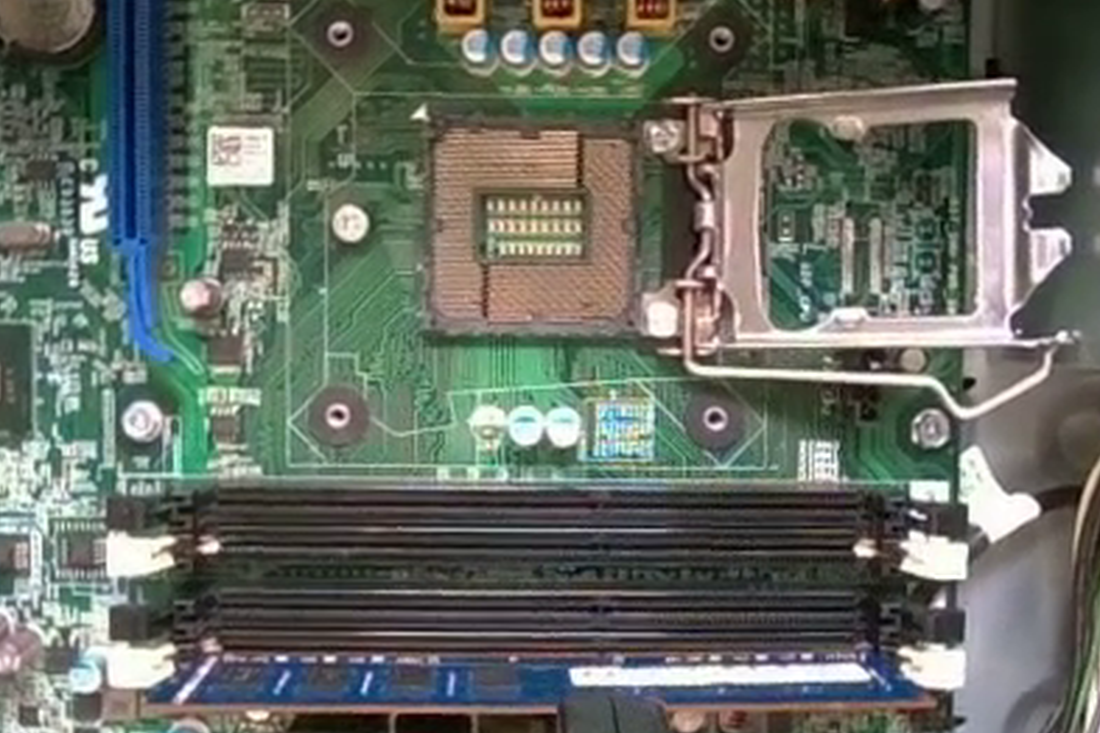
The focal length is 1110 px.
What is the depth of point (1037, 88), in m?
0.209
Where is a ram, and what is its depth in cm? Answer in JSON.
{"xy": [536, 678], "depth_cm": 20.2}
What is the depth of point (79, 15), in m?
0.211
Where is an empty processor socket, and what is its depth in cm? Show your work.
Position in the image: (536, 230)
Opposite edges: (533, 127), (533, 331)
Apparent size = 331 - 127 = 204 px
Actual size ≈ 4.0 cm
Distance = focal length · actual size / apparent size = 1110 · 4.0 / 204 = 21.8 cm
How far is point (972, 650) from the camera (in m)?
0.234
